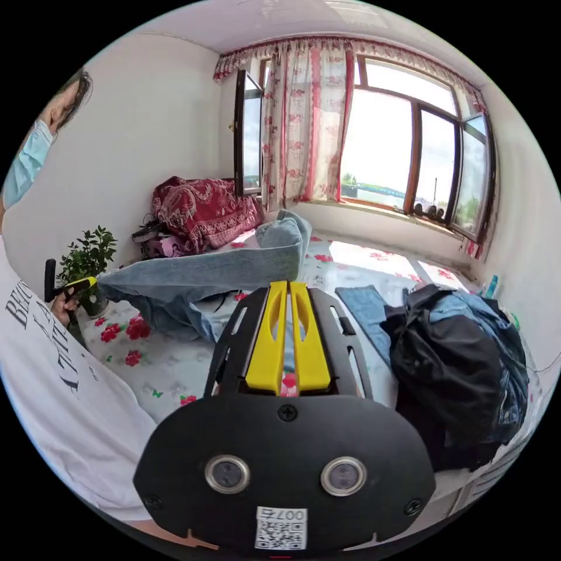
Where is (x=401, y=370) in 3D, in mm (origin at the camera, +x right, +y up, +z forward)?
(423, -291, 448)

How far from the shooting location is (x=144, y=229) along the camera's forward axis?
3.834ft

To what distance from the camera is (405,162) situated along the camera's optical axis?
134.3 centimetres

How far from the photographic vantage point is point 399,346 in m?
0.57

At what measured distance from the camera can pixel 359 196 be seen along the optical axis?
1.82 meters

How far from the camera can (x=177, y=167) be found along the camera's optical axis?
1404mm

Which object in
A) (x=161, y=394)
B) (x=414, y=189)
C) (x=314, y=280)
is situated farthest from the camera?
(x=414, y=189)

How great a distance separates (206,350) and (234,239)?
1459mm

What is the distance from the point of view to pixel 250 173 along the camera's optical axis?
6.055ft

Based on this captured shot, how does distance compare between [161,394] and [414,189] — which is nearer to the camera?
[161,394]

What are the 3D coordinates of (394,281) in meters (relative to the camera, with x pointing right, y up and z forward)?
(0.921, 0.049, 1.157)

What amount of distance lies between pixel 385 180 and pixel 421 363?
2.18m

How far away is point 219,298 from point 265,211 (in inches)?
65.88

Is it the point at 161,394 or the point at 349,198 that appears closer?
the point at 161,394

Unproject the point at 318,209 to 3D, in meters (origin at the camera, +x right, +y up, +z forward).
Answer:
(0.469, 0.974, 1.904)

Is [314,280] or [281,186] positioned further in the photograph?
[281,186]

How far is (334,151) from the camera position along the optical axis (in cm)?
143.7

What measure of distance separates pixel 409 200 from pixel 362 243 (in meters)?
0.96

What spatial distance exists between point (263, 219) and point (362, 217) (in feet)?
4.34

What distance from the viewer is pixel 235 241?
179.3cm

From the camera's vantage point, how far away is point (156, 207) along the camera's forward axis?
126.7 centimetres

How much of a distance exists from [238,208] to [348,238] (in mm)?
1414

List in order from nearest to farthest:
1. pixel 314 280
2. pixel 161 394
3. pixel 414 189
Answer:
pixel 161 394 → pixel 314 280 → pixel 414 189
